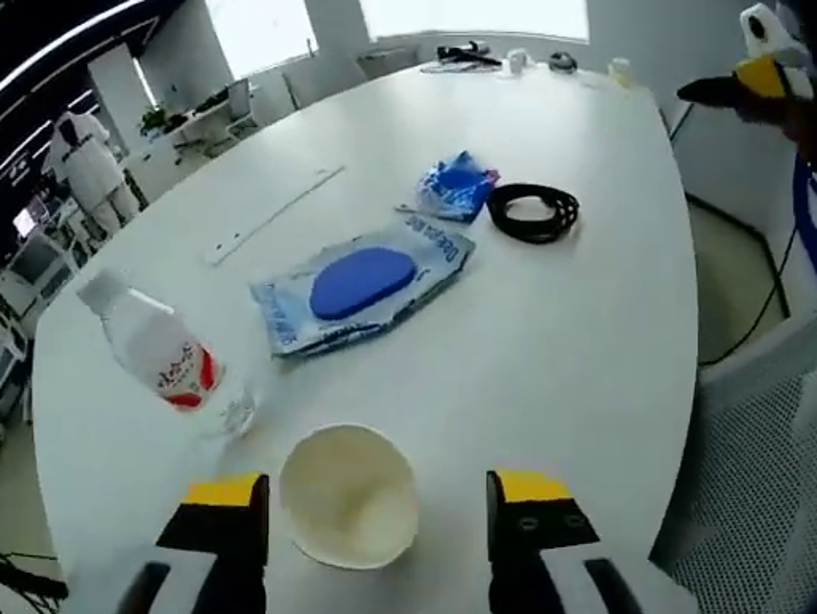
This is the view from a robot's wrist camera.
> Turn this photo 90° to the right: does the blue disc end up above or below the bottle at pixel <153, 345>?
Below.
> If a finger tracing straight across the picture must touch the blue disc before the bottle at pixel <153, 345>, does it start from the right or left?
Right.
